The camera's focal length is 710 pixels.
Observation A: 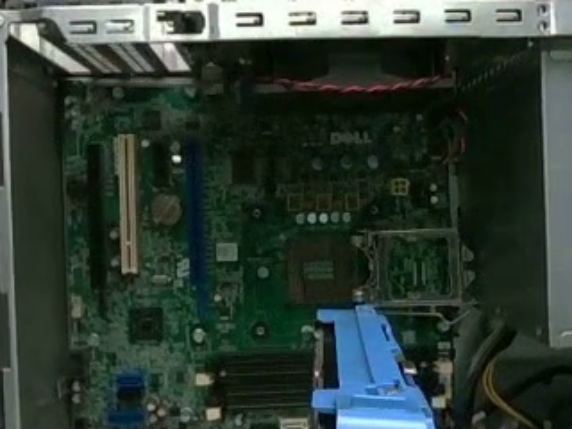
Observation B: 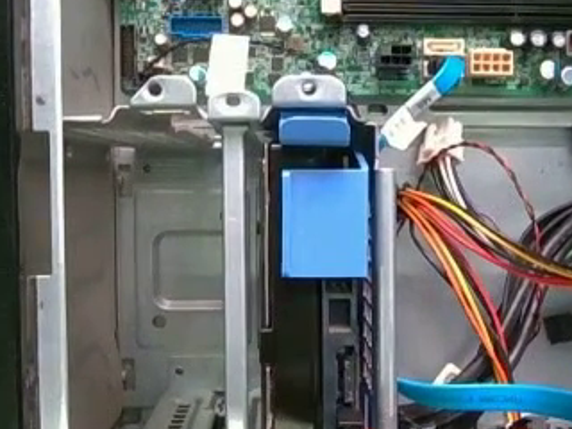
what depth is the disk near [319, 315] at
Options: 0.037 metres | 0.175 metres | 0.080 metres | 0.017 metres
0.175 metres
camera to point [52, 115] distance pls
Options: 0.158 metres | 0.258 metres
0.158 metres
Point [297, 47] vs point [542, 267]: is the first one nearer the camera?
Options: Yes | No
No
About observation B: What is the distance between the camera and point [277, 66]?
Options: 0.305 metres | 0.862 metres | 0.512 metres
0.305 metres
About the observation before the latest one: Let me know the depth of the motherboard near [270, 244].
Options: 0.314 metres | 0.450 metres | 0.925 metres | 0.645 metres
0.450 metres
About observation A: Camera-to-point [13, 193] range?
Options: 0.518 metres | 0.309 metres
0.309 metres
